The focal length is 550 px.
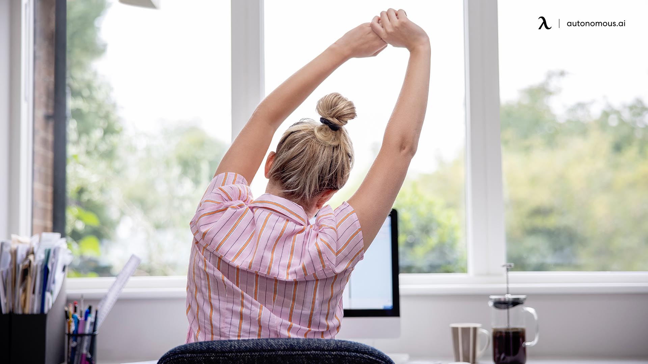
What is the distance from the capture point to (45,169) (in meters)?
2.17

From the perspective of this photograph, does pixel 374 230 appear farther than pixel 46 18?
No

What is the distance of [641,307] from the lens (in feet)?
6.20

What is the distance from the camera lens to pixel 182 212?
2129 millimetres

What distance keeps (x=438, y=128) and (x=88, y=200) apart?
4.57 ft

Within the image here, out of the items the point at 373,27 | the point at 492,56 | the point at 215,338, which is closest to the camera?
the point at 215,338

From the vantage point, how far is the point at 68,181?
2.18 metres

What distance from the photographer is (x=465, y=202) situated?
6.86 feet

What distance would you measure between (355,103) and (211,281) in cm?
137

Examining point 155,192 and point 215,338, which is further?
point 155,192

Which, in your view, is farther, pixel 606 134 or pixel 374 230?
pixel 606 134

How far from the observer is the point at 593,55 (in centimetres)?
213

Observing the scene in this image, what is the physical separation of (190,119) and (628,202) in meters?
1.71

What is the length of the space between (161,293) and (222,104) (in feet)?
2.49

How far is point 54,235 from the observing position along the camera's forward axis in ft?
5.54

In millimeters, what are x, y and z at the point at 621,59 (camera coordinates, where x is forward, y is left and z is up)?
(2127, -1151, 475)

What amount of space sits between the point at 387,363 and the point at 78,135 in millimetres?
1940

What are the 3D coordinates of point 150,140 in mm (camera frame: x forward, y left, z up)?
(2166, 683, 164)

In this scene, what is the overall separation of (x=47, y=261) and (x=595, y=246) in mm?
1887

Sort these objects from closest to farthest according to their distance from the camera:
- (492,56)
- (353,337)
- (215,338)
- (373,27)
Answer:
(215,338), (373,27), (353,337), (492,56)

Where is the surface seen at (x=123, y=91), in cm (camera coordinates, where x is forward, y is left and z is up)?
(219, 80, 36)

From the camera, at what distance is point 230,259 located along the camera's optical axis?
2.76 ft

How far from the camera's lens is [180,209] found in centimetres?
213
